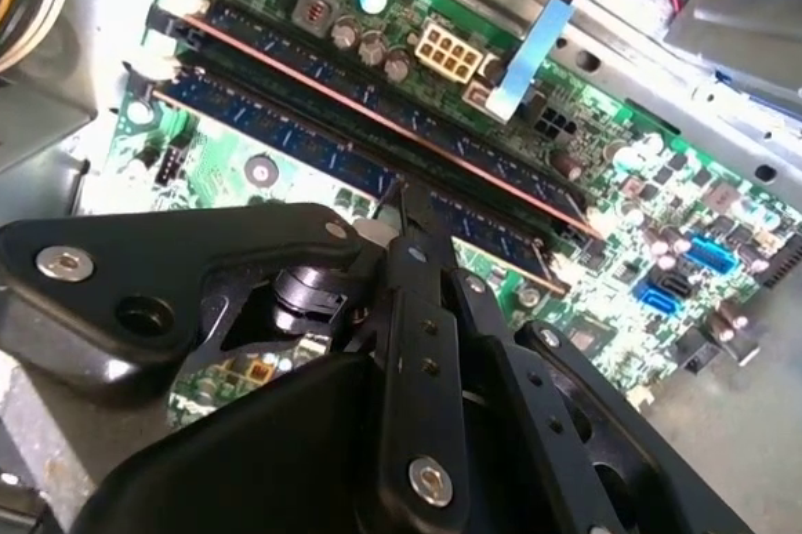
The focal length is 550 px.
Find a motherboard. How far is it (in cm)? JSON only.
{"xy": [661, 238], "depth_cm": 20.3}
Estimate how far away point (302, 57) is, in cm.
15.7
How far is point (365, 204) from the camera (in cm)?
19.7
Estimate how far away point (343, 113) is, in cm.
17.9
